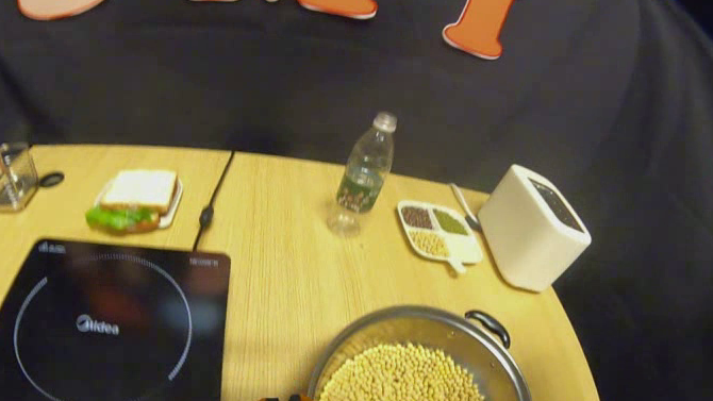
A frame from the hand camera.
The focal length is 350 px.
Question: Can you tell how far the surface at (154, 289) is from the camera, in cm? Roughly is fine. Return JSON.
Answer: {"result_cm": 29}

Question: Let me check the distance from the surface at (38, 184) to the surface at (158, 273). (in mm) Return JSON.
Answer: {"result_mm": 383}

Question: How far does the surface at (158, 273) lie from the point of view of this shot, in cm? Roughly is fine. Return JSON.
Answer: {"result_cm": 31}

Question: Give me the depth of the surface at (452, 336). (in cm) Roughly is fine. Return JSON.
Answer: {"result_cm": 30}

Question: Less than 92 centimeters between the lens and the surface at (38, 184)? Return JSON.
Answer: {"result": true}

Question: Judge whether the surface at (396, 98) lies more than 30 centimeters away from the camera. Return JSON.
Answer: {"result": true}

